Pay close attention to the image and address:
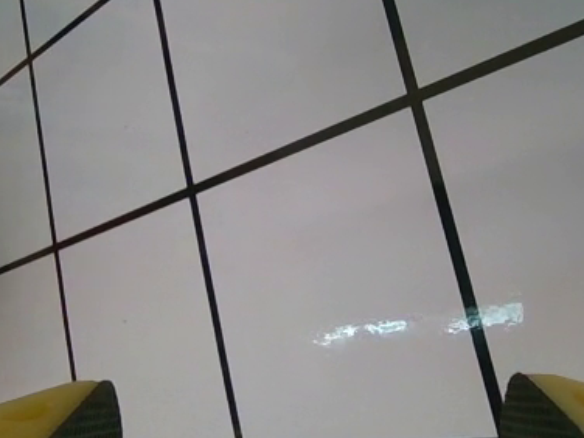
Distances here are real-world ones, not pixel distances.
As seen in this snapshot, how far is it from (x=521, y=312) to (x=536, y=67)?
0.07 metres

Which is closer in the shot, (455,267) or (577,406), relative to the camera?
(577,406)

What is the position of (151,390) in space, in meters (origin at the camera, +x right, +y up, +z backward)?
(-0.058, -0.070, -0.257)

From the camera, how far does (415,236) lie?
182 mm

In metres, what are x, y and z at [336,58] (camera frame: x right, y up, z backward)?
(0.015, 0.053, -0.198)

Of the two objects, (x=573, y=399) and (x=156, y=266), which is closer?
(x=573, y=399)

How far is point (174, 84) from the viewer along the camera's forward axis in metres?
0.25

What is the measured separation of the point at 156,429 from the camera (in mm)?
256

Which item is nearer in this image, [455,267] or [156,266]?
[455,267]

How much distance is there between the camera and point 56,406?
0.267 feet

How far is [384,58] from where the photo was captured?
0.613 feet

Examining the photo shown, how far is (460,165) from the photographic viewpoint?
0.17 m

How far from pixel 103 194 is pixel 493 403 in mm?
186

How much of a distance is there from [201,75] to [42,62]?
11.7cm

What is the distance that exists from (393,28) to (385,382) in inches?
4.26

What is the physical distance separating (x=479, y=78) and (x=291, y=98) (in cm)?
6.7

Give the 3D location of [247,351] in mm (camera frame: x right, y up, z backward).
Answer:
(-16, -47, -224)

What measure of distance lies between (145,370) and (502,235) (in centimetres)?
16.2

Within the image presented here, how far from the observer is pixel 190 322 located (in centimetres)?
24.2

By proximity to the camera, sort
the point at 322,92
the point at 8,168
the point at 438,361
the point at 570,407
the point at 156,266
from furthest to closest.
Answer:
1. the point at 8,168
2. the point at 156,266
3. the point at 322,92
4. the point at 438,361
5. the point at 570,407

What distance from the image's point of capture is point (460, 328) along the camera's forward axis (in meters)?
0.17

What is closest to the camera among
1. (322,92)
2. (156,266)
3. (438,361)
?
(438,361)

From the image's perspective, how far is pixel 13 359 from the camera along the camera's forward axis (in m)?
0.33
